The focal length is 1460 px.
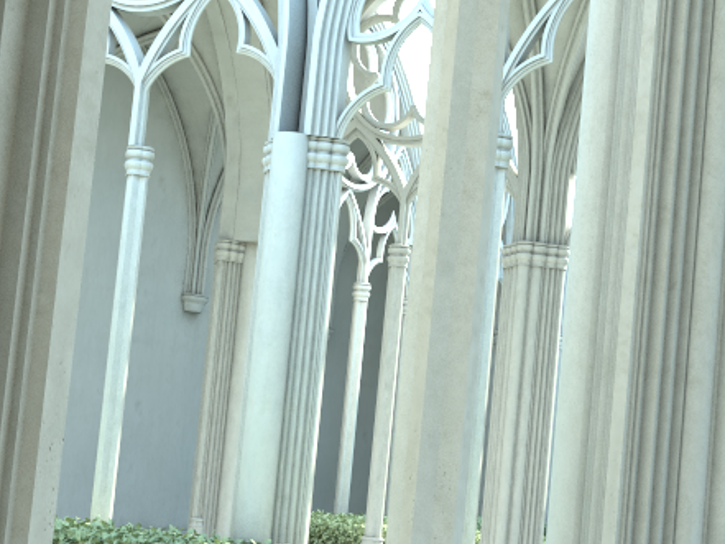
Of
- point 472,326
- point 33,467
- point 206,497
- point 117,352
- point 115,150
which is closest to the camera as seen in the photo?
point 33,467

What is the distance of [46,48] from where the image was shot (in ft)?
6.54

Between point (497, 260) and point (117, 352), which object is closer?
point (497, 260)

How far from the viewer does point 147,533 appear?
10.7 meters

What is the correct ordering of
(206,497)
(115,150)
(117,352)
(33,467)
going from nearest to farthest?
1. (33,467)
2. (117,352)
3. (206,497)
4. (115,150)

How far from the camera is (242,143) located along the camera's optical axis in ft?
56.9

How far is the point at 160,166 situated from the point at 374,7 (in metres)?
6.70

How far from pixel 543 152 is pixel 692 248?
35.1ft

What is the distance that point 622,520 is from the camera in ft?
15.6

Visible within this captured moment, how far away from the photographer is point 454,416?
3.59m

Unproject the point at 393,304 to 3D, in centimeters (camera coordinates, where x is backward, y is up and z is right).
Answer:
(-1626, -37, 35)

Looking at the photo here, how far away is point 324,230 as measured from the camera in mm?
11375

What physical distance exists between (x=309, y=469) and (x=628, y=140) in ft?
21.6

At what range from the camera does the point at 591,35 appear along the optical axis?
5344 millimetres

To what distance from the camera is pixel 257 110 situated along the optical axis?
17199 mm

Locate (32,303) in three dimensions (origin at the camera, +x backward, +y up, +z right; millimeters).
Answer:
(-1948, -42, -438)

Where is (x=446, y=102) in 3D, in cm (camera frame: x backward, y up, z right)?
(-368, 42, 21)

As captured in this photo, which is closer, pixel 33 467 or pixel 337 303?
pixel 33 467

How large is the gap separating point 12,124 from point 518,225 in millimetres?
13819

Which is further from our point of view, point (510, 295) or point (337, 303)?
point (337, 303)

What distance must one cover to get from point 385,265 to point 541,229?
44.8 feet

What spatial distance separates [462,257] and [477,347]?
230 mm

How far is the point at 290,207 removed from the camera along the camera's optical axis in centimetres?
1126
